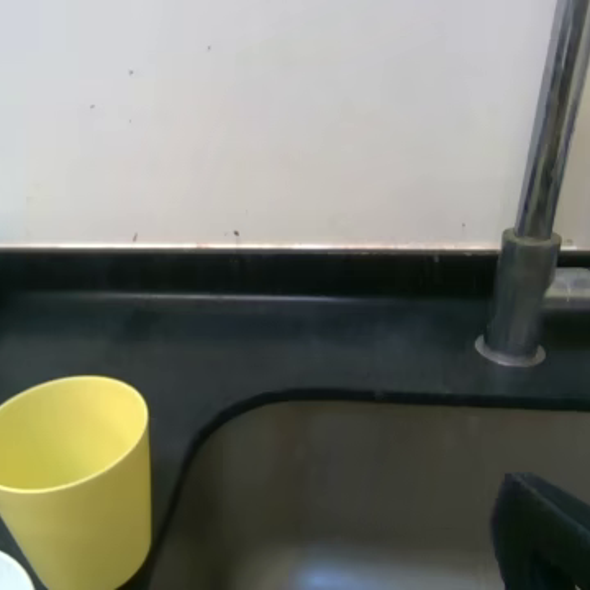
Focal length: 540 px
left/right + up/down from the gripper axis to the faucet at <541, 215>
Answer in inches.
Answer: right: 7.8 inches / down: 1.6 inches
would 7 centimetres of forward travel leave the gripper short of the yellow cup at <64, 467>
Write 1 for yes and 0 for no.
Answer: 1
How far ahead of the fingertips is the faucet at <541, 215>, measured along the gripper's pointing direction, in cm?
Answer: 27.2 centimetres
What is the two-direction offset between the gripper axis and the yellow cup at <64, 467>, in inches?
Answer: left: 3.3 inches / down: 4.7 inches
